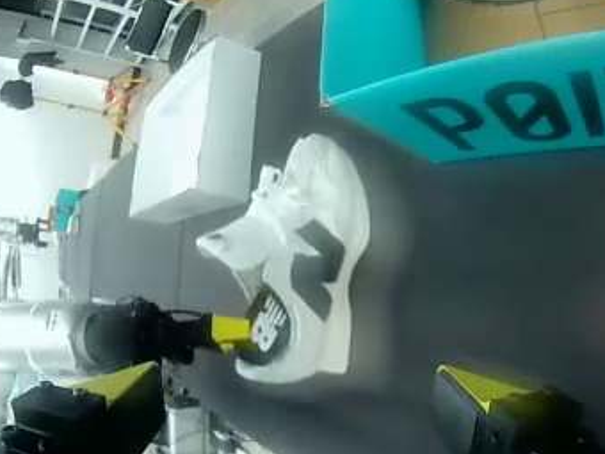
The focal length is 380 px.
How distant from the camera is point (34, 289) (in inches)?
137.48

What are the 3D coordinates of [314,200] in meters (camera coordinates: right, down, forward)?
(0.012, -0.029, 0.406)

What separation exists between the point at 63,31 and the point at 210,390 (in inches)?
210.16

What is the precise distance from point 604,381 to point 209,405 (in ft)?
2.14

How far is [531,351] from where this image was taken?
0.26 meters

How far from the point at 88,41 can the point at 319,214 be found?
527.5 cm

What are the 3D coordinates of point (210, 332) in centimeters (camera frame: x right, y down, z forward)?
(-9.5, 10.8, 37.0)

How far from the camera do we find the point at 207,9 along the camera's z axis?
307.0 cm

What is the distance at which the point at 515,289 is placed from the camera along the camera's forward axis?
28.3cm

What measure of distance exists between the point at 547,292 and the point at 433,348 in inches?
4.91

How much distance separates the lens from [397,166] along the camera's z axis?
39.8cm

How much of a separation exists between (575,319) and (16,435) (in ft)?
1.10

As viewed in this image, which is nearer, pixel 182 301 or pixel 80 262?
pixel 182 301

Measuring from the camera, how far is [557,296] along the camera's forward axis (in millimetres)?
253

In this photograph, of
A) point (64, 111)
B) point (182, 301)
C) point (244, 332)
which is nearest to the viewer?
point (244, 332)

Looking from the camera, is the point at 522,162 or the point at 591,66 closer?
the point at 591,66

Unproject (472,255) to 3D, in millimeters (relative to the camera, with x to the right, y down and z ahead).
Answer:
(156, 25, 320)

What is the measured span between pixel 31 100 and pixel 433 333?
5.01 meters

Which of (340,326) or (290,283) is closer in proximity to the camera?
(290,283)

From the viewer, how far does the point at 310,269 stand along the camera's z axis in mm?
388

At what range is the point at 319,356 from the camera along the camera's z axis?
391mm

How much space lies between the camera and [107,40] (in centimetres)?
420.4

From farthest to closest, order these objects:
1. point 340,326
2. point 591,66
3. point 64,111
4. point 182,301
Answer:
1. point 64,111
2. point 182,301
3. point 340,326
4. point 591,66
